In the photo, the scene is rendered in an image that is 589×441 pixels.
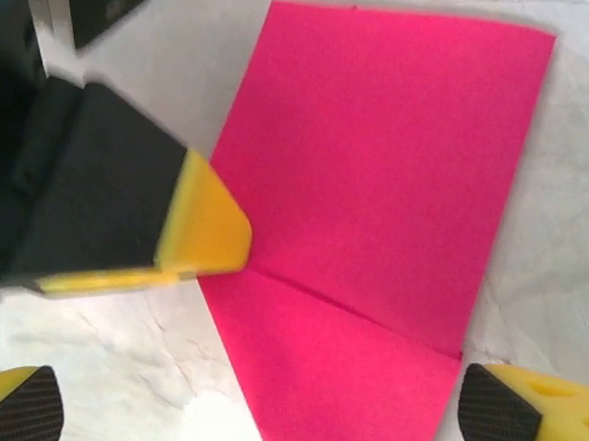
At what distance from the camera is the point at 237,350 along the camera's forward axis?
0.187 m

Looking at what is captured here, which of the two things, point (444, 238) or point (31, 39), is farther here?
point (444, 238)

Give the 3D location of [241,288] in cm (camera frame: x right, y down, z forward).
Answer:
(-2.0, 2.6, 18.7)

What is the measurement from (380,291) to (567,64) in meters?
0.090

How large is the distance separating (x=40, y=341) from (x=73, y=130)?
0.522ft

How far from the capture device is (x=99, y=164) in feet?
0.421

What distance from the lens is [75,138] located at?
0.127 meters

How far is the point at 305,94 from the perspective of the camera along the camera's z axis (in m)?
0.192

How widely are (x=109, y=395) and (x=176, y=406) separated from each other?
38 millimetres

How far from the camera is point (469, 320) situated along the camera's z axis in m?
0.156

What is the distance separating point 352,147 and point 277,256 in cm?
4.8

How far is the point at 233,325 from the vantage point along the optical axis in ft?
0.617

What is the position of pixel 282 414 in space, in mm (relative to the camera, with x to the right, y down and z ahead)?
(-4, 69, 176)

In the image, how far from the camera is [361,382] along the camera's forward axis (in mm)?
166

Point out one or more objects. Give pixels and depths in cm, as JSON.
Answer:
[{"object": "paper", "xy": [384, 229], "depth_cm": 17.0}]

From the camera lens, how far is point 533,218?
15.3cm

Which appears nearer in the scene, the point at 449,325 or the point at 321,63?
the point at 449,325

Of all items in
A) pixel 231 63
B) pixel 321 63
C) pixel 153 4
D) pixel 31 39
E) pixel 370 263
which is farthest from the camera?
pixel 153 4
